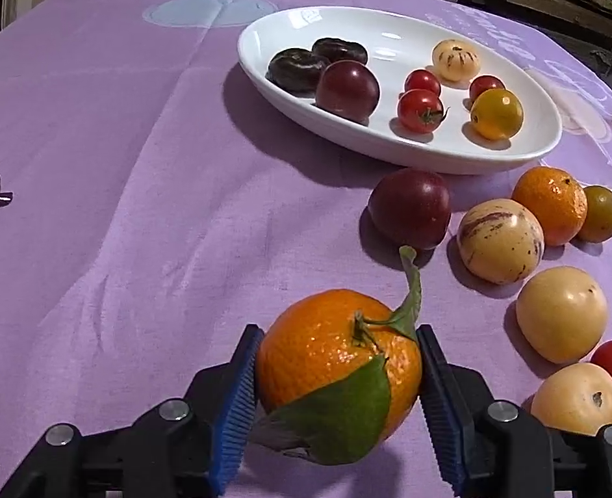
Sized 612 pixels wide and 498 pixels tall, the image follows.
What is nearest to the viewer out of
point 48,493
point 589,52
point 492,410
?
point 48,493

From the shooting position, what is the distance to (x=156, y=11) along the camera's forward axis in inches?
15.84

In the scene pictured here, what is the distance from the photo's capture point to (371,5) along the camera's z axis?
498 millimetres

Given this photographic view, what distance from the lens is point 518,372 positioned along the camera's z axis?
0.510 feet

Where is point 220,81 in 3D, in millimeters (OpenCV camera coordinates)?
(-69, -129, 287)

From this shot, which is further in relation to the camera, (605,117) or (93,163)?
(605,117)

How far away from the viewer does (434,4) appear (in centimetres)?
58.0

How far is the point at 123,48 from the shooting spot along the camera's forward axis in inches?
12.68

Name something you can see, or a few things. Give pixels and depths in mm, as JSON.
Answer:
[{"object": "leafed mandarin", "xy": [338, 368], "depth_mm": 89}]

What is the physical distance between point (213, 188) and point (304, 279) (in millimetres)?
73

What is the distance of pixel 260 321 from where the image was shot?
0.529 ft

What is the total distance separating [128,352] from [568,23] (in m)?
1.716

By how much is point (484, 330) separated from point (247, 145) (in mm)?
169

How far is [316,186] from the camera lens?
0.218 meters

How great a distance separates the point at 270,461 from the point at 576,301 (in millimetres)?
138

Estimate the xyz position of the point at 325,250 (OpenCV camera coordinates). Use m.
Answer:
(0.009, 0.001, 0.190)

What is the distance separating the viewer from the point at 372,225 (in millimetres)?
204

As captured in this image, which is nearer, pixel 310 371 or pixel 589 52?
pixel 310 371
